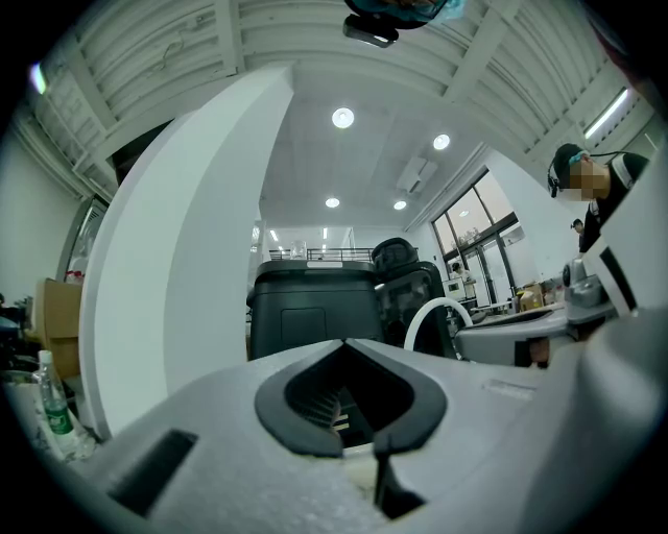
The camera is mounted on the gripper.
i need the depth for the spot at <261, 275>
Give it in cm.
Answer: 54.3 centimetres
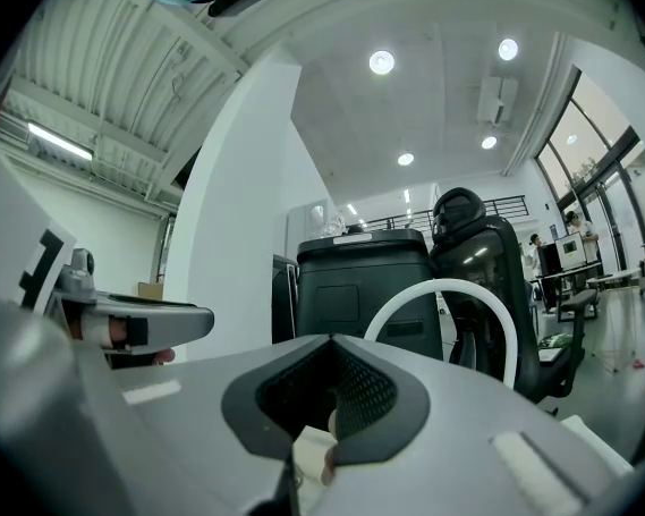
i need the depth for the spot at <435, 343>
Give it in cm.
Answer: 47.2 centimetres
